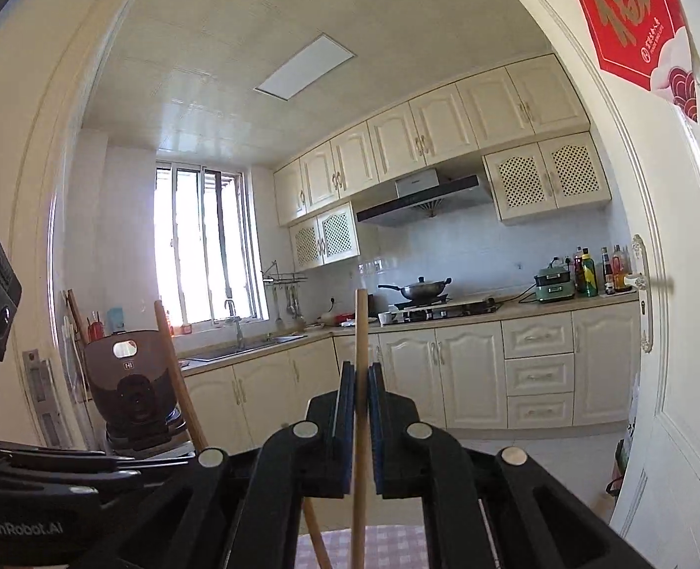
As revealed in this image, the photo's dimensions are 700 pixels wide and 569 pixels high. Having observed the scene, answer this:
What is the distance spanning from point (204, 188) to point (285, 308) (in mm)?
1262

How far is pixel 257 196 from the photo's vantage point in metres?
2.592

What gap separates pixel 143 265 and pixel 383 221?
1.718 metres

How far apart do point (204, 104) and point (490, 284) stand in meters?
2.278

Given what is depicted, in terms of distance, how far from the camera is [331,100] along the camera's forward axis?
6.021ft

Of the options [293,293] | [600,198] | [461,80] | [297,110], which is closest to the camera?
[600,198]

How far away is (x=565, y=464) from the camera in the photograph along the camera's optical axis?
1.009m

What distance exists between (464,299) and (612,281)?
3.172 feet

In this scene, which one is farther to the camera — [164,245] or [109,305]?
[164,245]

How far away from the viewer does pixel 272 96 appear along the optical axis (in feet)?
5.432

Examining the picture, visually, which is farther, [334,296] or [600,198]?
[334,296]

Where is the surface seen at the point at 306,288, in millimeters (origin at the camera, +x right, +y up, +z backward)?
(-407, -38, -2848)

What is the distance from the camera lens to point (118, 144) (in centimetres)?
157.1

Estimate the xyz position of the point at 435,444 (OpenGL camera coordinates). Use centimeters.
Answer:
(2.2, -4.2, -7.1)

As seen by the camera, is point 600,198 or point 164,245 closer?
point 600,198

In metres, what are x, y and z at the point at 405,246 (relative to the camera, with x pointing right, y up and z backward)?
(0.440, 0.307, -2.403)

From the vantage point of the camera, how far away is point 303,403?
1885 millimetres

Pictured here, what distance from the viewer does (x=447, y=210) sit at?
209.2 cm

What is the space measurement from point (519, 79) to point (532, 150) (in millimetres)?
493

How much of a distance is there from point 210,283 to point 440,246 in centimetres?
177.7

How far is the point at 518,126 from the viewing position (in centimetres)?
144.1

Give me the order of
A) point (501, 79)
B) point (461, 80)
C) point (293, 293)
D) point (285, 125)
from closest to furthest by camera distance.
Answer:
point (501, 79), point (461, 80), point (285, 125), point (293, 293)

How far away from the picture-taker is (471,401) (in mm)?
1613
